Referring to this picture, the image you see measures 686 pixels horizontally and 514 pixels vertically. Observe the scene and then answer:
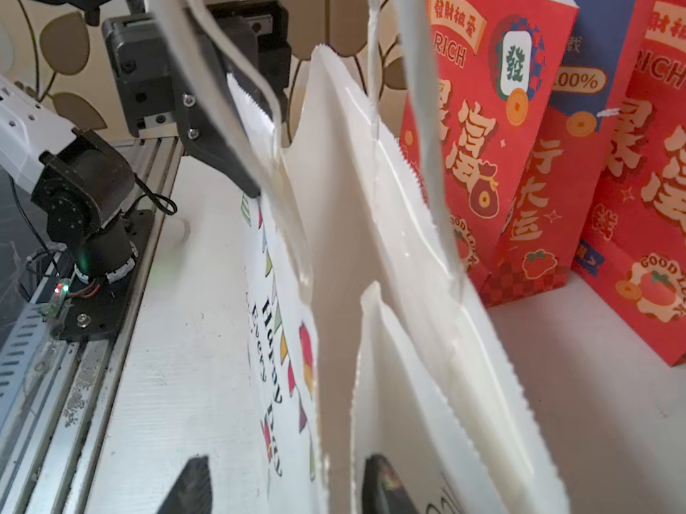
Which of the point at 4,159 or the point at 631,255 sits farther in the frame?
the point at 631,255

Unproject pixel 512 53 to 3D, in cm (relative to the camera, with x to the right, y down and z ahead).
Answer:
(12.7, -14.7, 34.3)

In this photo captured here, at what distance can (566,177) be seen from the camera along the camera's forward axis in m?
0.390

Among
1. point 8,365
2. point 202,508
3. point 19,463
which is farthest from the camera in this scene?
point 8,365

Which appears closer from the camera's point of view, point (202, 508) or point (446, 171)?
point (202, 508)

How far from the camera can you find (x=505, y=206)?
0.386 metres

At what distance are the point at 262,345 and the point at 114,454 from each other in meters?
0.228

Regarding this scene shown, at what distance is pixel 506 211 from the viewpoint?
0.384 m

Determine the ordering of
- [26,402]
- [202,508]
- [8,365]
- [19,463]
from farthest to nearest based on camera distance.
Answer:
[8,365]
[26,402]
[19,463]
[202,508]

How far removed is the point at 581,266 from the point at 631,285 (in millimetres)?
52

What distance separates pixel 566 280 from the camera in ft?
1.549

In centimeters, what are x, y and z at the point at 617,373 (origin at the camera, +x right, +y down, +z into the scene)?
(23.2, 9.3, 40.3)

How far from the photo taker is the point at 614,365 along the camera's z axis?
1.339 feet

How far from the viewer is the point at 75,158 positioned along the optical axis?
0.381 m

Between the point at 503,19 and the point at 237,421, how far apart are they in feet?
1.221

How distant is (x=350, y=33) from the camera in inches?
26.15

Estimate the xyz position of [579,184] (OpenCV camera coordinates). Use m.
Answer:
(0.201, -0.060, 0.397)

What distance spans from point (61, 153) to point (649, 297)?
0.562 m

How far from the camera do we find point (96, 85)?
0.647 metres

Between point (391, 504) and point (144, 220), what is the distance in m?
0.537

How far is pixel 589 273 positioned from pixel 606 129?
16.3 centimetres

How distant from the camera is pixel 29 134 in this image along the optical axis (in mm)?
354

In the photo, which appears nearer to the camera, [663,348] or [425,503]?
[425,503]
